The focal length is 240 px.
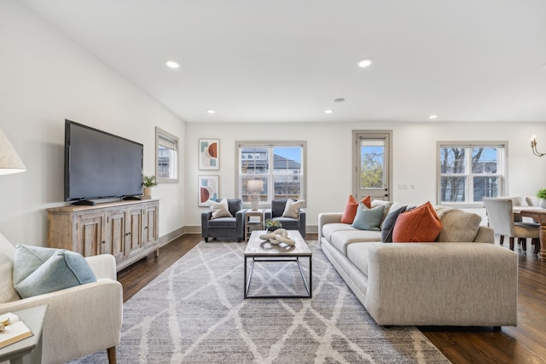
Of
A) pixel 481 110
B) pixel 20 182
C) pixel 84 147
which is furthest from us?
pixel 481 110

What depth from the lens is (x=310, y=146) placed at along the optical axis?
5.70 m

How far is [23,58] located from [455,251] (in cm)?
381

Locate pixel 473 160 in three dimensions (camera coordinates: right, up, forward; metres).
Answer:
(4.78, 0.51, 5.77)

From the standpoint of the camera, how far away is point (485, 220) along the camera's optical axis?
226 inches

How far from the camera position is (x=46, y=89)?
2268mm

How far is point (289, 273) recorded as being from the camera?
117 inches

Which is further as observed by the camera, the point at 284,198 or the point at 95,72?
the point at 284,198

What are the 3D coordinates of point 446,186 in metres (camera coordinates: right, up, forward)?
(4.12, -0.10, 5.75)

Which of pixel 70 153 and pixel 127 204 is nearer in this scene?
pixel 70 153

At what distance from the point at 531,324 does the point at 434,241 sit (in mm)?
939

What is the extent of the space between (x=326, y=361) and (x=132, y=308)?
1.71 meters

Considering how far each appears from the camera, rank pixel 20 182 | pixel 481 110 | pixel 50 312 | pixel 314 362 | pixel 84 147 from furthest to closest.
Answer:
1. pixel 481 110
2. pixel 84 147
3. pixel 20 182
4. pixel 314 362
5. pixel 50 312

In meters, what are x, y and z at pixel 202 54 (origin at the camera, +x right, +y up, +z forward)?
(-0.79, 1.43, 2.73)

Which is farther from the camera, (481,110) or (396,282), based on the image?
(481,110)

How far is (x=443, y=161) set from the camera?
576cm

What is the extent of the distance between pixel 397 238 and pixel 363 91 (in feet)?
8.56

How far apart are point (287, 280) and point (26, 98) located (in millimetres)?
3010

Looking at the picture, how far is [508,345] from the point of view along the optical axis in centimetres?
165

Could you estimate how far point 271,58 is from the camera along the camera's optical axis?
280 centimetres

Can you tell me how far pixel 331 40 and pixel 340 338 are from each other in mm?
2669

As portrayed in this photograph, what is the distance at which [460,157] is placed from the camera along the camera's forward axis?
5770 millimetres

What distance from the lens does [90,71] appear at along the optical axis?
9.15 ft
